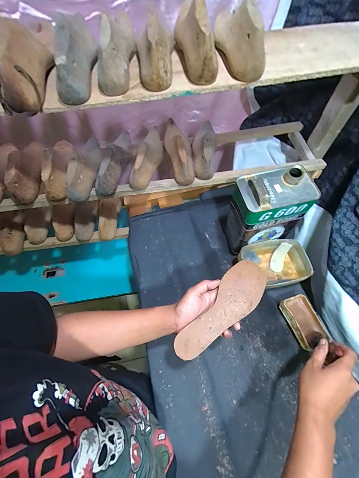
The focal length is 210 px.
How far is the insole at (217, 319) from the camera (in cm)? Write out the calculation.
Endpoints: (259, 267), (185, 360)
Physical size ≈ 23.6 cm
Apparent size = √((259 - 185)² + (360 - 267)²) = 119 px
Distance from the camera = focal length · physical size / apparent size = 210 · 23.6 / 119 = 41.6 cm
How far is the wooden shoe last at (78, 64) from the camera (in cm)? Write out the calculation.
Endpoints: (75, 14), (76, 105)
Physical size ≈ 15.3 cm
Apparent size = √((76 - 75)² + (105 - 14)²) = 91 px
Distance from the camera = focal length · physical size / apparent size = 210 · 15.3 / 91 = 35.3 cm
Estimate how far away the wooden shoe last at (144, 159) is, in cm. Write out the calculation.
Endpoints: (156, 128), (137, 190)
Physical size ≈ 18.7 cm
Apparent size = √((156 - 137)² + (190 - 128)²) = 65 px
Distance from the camera = focal length · physical size / apparent size = 210 · 18.7 / 65 = 60.4 cm
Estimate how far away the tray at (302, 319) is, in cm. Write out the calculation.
Endpoints: (284, 299), (313, 350)
Physical size ≈ 14.9 cm
Apparent size = √((313 - 284)² + (350 - 299)²) = 59 px
Distance from the camera = focal length · physical size / apparent size = 210 · 14.9 / 59 = 53.0 cm
